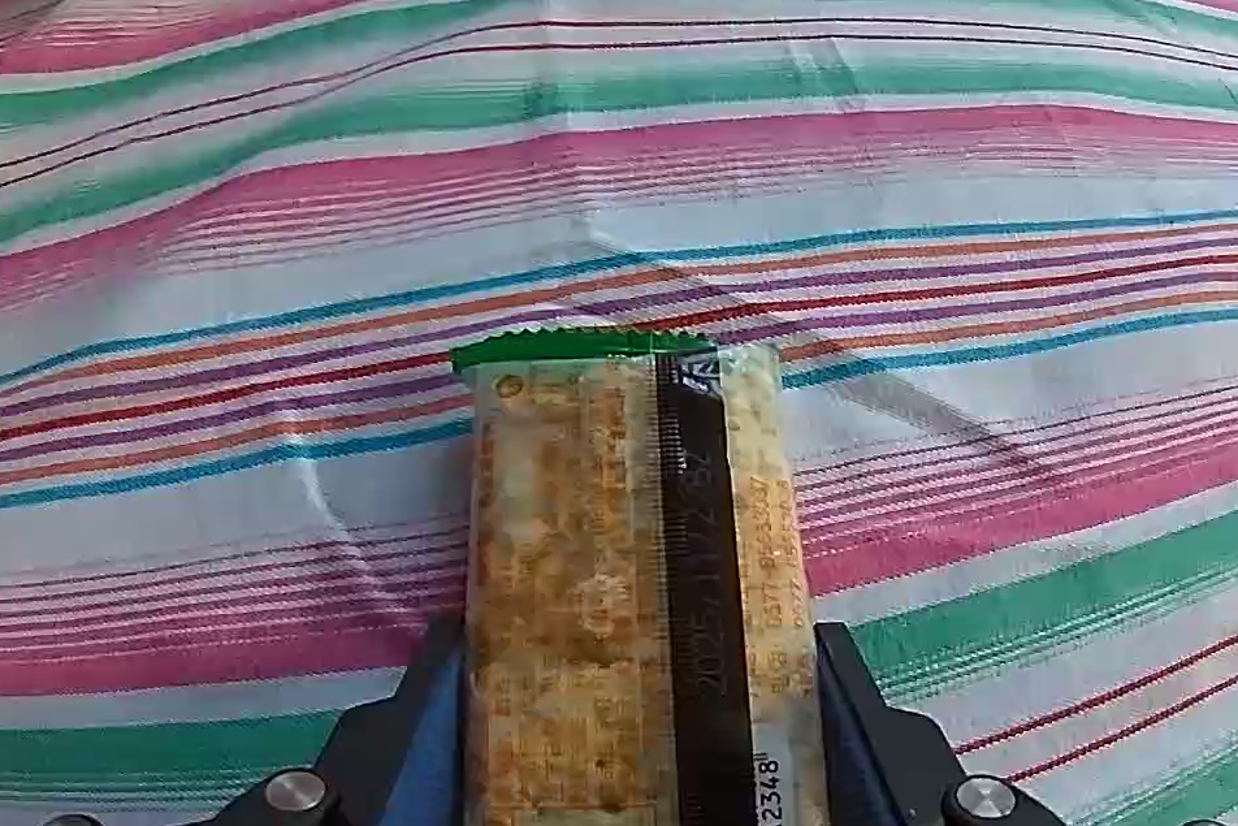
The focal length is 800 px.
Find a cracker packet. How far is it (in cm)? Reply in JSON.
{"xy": [637, 667], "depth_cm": 10.3}
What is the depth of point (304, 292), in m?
0.148
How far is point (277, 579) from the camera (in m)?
0.123
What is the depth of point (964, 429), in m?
0.140
